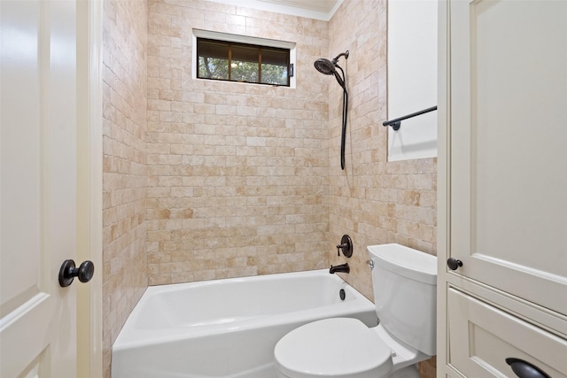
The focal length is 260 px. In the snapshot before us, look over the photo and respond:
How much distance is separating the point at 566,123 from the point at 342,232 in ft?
5.64

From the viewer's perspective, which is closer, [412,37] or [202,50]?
[412,37]

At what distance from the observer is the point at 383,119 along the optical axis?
165 cm

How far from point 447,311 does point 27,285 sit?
3.62 feet

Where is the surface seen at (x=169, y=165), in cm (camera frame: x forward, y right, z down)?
(204, -90, -19)

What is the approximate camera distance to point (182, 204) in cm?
208

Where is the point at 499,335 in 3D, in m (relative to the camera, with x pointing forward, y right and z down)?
(0.63, 0.53, 0.36)

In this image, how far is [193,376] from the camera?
134cm

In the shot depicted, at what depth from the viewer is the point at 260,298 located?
7.08 feet

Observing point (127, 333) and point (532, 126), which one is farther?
point (127, 333)

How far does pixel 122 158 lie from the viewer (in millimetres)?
1447

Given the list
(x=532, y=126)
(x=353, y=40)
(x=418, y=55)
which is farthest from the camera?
(x=353, y=40)

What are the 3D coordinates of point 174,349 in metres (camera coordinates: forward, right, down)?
(1.32, -0.55, 0.82)

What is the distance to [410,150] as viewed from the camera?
142 centimetres

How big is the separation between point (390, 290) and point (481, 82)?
917mm

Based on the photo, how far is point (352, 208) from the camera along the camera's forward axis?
6.57 ft

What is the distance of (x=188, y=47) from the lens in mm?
2068

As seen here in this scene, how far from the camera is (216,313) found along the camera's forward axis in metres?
2.07

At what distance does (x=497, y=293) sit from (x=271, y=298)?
1789mm

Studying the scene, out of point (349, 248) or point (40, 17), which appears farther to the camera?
point (349, 248)

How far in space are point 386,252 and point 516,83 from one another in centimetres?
90

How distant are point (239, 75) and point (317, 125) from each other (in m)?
0.81

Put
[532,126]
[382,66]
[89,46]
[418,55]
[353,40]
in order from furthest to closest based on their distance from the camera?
[353,40], [382,66], [418,55], [89,46], [532,126]
